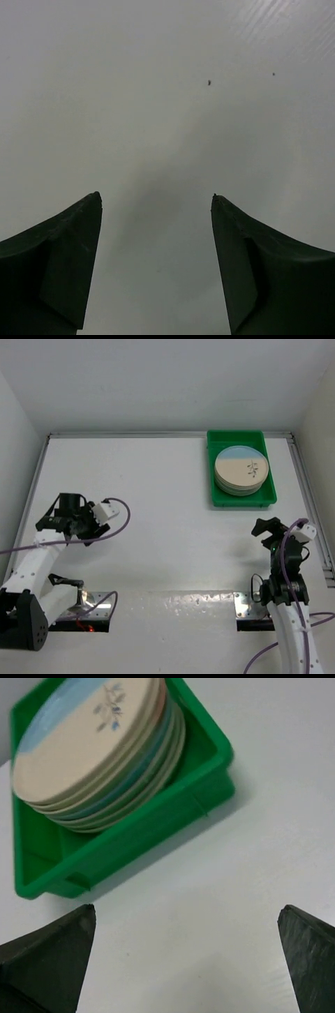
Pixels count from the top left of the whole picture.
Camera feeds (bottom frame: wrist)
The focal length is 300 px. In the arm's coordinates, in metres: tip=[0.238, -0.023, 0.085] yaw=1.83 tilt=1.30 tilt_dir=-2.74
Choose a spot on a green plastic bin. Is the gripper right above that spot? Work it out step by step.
Green plastic bin: at (133, 845)
Where the gripper would land: (249, 942)
Offset right in the image ≈ -0.098 m
Offset up in the image ≈ 0.095 m
Image right, in the arm's axes = (cos(yaw), sin(yaw)) = (cos(1.83), sin(1.83)) = (-0.256, 0.967)
Image up, in the arm's axes = (-sin(yaw), cos(yaw)) = (-0.967, -0.256)
Move = offset right × image right + offset up × image up = -0.098 × (-0.256, 0.967) + 0.095 × (-0.967, -0.256) = (-0.067, -0.119) m
Goal = tip + move = (0.238, -0.023) + (-0.067, -0.119) = (0.171, -0.142) m
Distance to move = √((-0.067)² + (-0.119)²) = 0.137 m
Lined up (within 0.02 m)? 0.137 ≥ 0.02, so no
